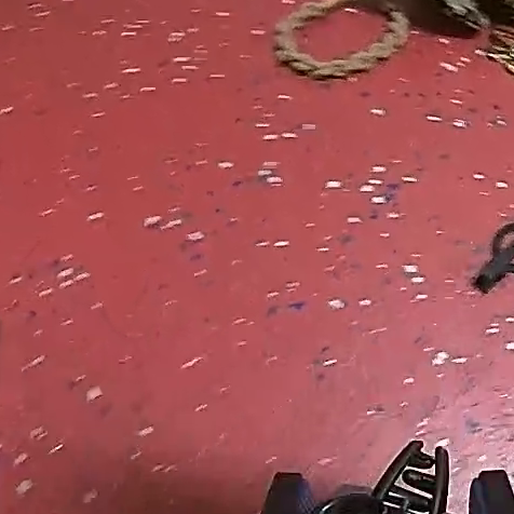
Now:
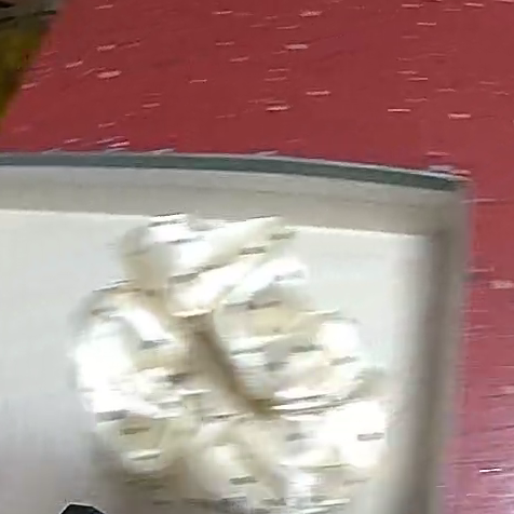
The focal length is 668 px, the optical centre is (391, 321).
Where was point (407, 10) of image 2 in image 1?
[85, 101]
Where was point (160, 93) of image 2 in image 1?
out of view
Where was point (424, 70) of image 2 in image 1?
[80, 168]
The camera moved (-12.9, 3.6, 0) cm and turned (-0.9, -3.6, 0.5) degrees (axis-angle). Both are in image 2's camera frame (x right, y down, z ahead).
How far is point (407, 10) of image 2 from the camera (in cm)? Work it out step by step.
In image 1: (85, 101)
Lens distortion: too large to triangulate
Estimated depth ≈ 27.4 cm
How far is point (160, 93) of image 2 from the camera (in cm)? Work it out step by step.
In image 1: out of view, so can't triangulate
Estimated depth ≈ 26.1 cm
